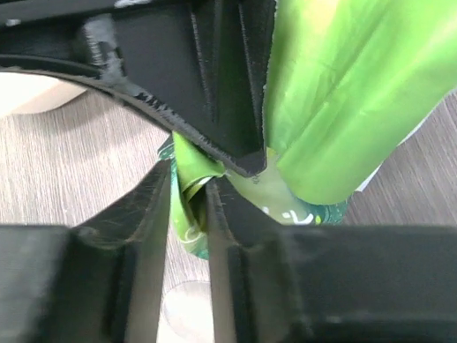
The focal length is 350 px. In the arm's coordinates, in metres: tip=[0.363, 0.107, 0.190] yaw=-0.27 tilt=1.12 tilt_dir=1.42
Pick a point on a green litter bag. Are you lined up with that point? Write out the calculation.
Green litter bag: pixel (374, 34)
Going straight down, the gripper lands at: (186, 172)
Gap right in the image ≈ 0.073 m
Gap up in the image ≈ 0.044 m
Image right, in the arm's axes = (cos(yaw), sin(yaw)) = (cos(-0.27), sin(-0.27)) = (0.964, -0.267)
Image up, in the arm's axes = (-sin(yaw), cos(yaw)) = (0.267, 0.964)
Move = gap right × image right + gap up × image up = 0.073 × (0.964, -0.267) + 0.044 × (0.267, 0.964) = (0.082, 0.023) m
Target = tip + move = (0.363, 0.107) + (0.082, 0.023) = (0.445, 0.130) m
Length of the move = √(0.082² + 0.023²) = 0.085 m
Lined up (within 0.02 m)? 0.085 ≥ 0.02, so no
